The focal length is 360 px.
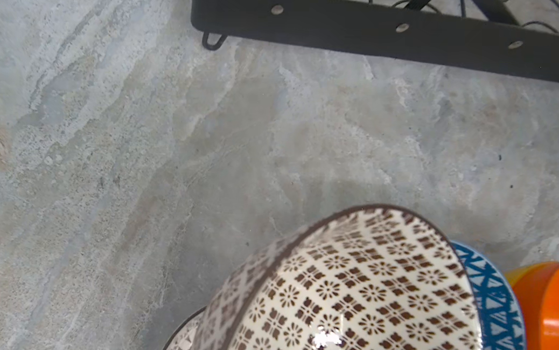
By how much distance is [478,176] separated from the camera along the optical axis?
379 mm

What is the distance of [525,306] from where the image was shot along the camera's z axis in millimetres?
263

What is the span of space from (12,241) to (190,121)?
0.158 meters

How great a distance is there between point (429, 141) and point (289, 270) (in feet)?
0.855

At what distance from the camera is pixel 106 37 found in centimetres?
28.0

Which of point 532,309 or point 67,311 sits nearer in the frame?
point 67,311

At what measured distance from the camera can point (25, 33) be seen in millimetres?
256

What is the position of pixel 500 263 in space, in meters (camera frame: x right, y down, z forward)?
(0.187, 0.076, 0.364)

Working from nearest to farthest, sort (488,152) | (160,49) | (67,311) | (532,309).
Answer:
(67,311) < (532,309) < (160,49) < (488,152)

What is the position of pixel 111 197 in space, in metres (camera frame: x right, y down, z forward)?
(-0.126, 0.015, 0.251)

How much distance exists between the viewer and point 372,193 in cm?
33.5

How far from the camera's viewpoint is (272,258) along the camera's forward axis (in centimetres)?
10.2

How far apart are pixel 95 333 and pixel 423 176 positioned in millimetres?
299

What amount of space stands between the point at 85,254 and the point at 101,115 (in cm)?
10.1

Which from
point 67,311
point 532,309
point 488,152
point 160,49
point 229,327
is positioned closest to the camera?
point 229,327

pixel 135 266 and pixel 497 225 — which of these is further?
pixel 497 225

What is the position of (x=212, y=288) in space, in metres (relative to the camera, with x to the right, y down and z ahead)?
(-0.051, 0.081, 0.264)

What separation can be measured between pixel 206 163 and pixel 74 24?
0.147 metres

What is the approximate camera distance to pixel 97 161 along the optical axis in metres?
0.254

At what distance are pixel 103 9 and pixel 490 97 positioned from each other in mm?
360

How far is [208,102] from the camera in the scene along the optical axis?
0.298 metres

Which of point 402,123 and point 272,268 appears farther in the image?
point 402,123

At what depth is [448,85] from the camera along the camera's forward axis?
39.1 cm
